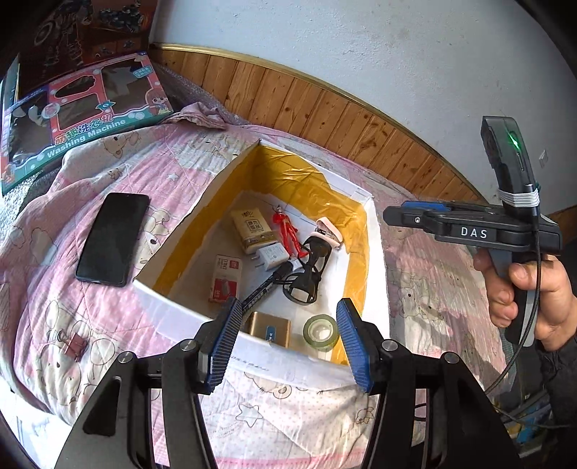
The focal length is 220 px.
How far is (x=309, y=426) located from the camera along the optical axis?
7.90 inches

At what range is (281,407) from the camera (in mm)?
210

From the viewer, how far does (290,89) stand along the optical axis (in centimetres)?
55.9

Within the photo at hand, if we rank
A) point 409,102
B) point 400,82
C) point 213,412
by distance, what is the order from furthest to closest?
point 409,102 → point 400,82 → point 213,412

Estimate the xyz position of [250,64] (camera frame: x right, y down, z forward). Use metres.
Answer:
(-0.115, -0.541, 0.495)

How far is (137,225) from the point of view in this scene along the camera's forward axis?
283mm

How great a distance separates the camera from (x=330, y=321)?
303mm

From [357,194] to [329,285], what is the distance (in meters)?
0.168

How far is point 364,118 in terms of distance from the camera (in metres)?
0.610

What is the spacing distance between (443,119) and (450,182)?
0.968ft

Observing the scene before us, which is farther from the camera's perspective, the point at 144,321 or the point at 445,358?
the point at 144,321

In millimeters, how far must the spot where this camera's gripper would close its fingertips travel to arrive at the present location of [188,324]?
85

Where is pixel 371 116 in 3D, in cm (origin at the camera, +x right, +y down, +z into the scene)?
(27.4, -42.0, 60.1)

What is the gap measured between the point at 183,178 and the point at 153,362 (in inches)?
15.80

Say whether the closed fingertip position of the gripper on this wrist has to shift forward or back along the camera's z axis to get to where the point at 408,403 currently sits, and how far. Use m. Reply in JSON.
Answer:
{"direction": "back", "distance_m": 0.084}

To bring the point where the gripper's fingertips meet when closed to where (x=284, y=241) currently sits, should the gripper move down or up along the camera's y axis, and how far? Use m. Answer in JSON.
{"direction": "up", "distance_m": 0.040}

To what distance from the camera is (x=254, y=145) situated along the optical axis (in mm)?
334

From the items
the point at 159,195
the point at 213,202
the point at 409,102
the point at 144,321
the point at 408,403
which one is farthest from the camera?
the point at 409,102

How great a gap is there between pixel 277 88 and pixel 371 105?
12.02 inches

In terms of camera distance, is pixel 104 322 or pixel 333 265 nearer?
pixel 104 322

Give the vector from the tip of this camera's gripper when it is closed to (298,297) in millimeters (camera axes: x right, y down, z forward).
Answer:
(14, 43, 190)

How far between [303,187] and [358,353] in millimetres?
347

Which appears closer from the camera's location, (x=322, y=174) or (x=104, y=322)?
(x=104, y=322)

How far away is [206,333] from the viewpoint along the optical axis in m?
0.084

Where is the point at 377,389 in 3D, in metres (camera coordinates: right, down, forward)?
(0.032, 0.051, 0.062)

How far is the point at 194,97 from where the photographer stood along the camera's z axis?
54.3cm

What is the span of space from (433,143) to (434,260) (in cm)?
44.2
